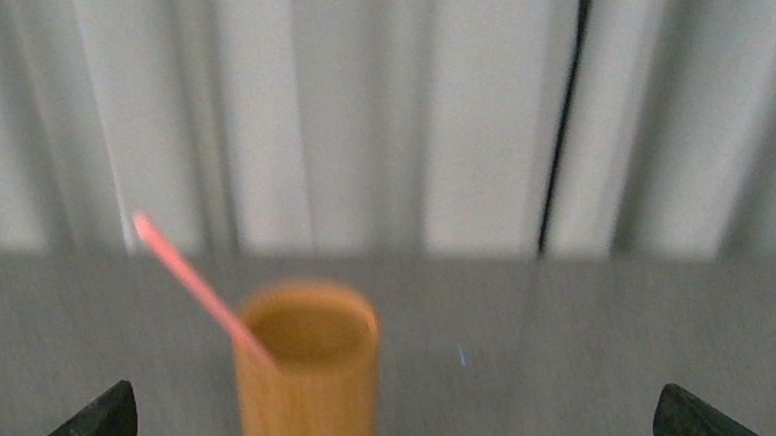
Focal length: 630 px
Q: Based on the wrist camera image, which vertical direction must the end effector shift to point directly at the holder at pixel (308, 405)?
Down
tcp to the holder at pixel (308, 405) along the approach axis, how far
161 millimetres
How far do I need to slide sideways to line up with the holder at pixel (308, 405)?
21 millimetres to the left
